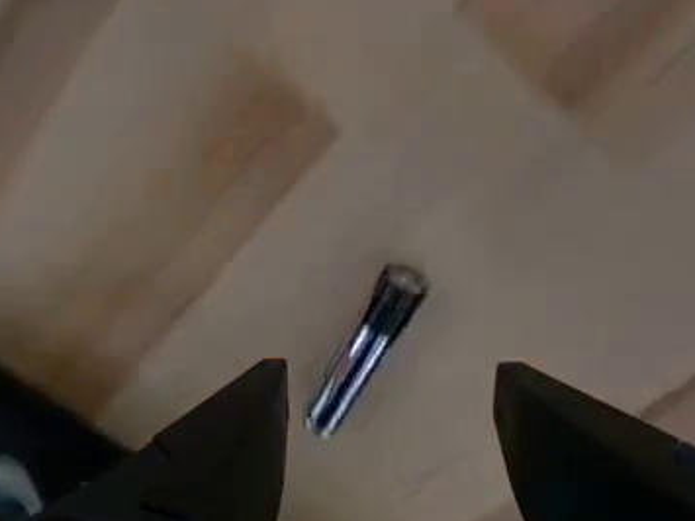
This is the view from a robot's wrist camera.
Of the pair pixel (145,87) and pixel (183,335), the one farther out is pixel (183,335).
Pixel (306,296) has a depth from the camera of 13.9 centimeters.
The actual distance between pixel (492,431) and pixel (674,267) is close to 5.6 centimeters.
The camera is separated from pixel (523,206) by 12.6 centimeters.
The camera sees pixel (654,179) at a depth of 12.2 centimeters.
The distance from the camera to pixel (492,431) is 15.2 centimeters.
